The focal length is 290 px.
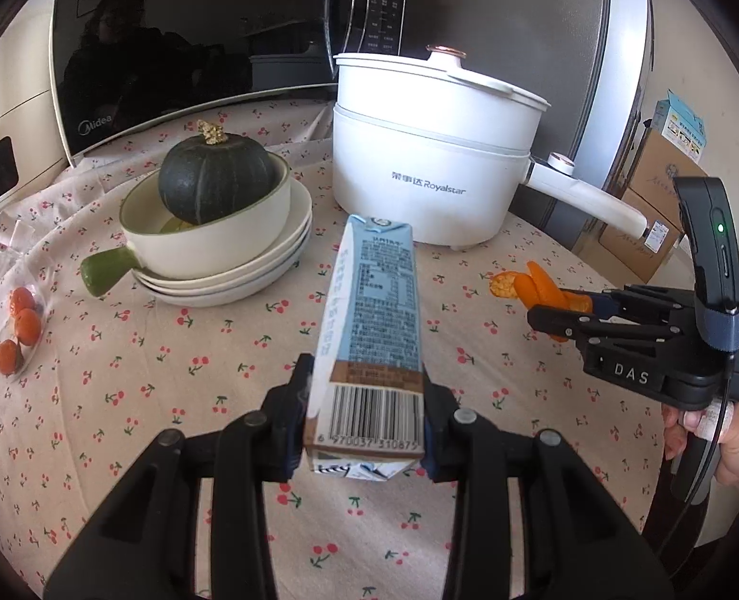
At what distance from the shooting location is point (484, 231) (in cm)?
28.3

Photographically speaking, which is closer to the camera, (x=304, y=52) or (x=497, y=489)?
(x=497, y=489)

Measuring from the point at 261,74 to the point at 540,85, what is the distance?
0.417m

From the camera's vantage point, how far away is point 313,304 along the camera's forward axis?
22.2 centimetres

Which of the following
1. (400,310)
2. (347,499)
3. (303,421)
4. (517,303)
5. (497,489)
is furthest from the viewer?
(517,303)

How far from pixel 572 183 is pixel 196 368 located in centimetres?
40.5

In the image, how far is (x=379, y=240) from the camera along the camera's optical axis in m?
0.134

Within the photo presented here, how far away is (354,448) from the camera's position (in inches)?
2.87

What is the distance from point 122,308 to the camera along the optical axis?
19.0 cm

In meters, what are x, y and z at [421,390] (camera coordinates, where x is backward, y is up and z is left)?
(-0.088, -0.028, -0.016)

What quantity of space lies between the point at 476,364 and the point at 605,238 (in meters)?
1.253

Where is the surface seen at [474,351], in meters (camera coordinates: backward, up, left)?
(-0.208, -0.039, -0.079)

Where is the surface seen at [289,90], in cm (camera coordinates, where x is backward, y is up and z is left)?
(-29.1, 26.4, 9.8)

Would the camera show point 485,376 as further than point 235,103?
No

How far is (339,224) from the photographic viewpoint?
0.988ft

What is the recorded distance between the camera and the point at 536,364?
204 mm

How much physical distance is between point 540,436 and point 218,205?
0.220m

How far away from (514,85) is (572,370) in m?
0.449

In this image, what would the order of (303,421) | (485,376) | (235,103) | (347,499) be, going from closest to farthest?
(303,421), (347,499), (485,376), (235,103)

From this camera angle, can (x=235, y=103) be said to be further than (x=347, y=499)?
Yes

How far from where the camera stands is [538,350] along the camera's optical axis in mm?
215

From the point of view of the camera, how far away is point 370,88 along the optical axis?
19.6 cm

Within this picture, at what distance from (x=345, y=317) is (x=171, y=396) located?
0.148 m
